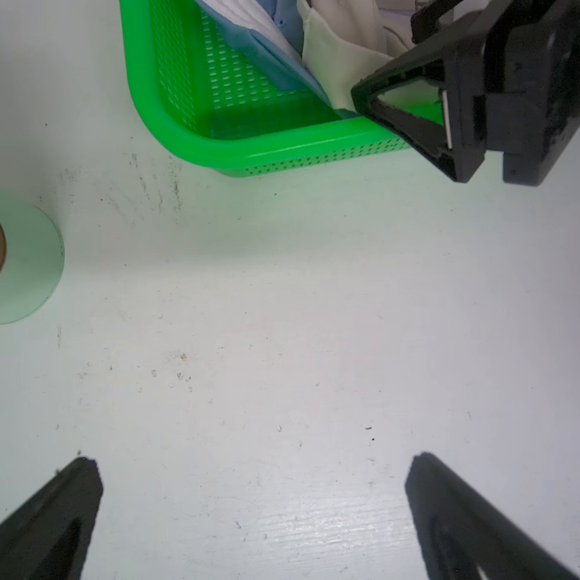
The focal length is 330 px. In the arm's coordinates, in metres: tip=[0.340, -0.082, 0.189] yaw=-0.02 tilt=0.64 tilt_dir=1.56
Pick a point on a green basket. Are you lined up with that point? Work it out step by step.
Green basket: at (213, 109)
Going straight down, the gripper lands at: (256, 390)
Gap right in the picture ≈ -0.039 m
Gap up in the picture ≈ 0.239 m
Picture right, in the arm's axes = (cos(yaw), sin(yaw)) = (cos(-0.02), sin(-0.02)) = (1.000, -0.020)
Picture up, in the arm's axes = (-sin(yaw), cos(yaw)) = (0.020, 1.000)
Move = gap right · picture right + gap up · picture up = -0.039 · (1.000, -0.020) + 0.239 · (0.020, 1.000) = (-0.034, 0.240) m
Goal = tip + move = (0.340, -0.082) + (-0.034, 0.240) = (0.306, 0.158) m
Length of the move = √((-0.034)² + 0.240²) = 0.242 m
Lined up (within 0.02 m)? 0.242 ≥ 0.02, so no
